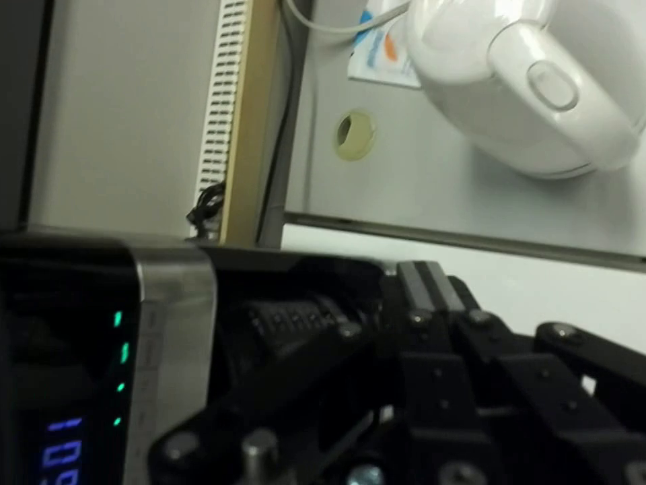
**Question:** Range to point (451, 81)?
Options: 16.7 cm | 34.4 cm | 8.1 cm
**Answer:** 34.4 cm

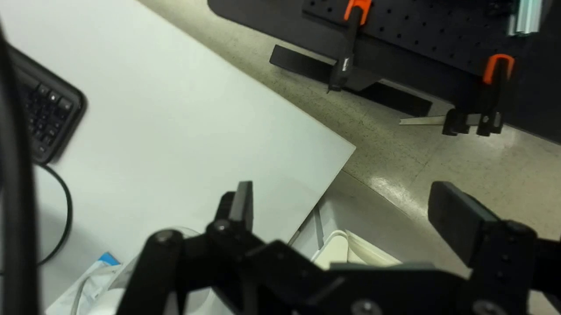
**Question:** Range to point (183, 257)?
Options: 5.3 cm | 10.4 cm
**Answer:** 10.4 cm

